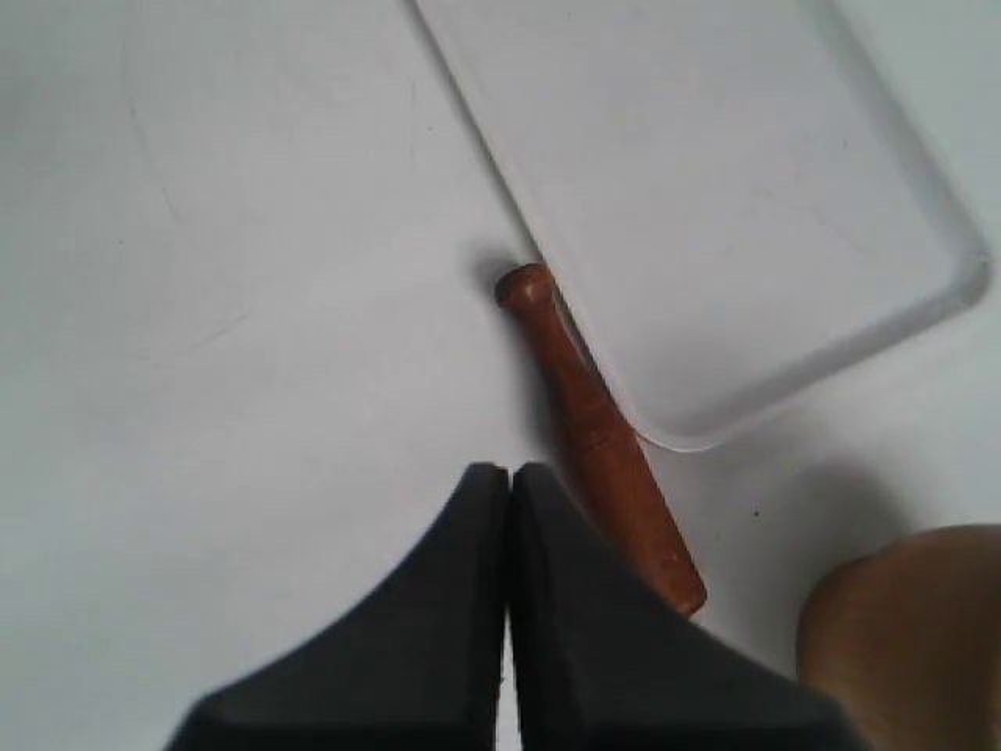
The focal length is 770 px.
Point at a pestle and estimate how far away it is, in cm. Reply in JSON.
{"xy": [598, 440], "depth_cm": 29.7}
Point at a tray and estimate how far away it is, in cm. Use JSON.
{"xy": [704, 188], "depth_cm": 36.1}
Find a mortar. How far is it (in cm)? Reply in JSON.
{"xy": [915, 642], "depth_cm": 23.6}
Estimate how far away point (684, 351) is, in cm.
34.0
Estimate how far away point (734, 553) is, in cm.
32.4
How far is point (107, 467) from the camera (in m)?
0.30
